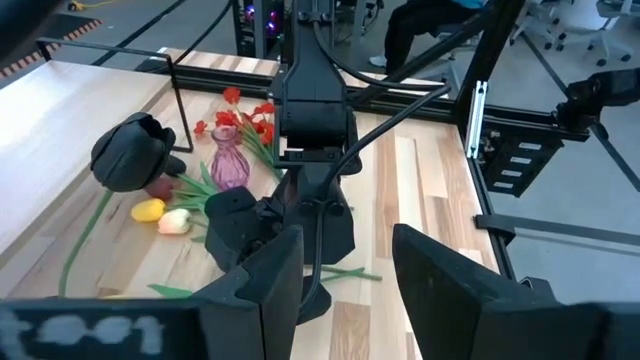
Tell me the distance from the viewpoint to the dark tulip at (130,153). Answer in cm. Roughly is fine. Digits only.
16
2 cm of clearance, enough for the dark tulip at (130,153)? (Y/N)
N
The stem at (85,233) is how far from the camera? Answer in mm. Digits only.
448
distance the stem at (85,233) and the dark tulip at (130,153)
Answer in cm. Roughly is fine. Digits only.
38
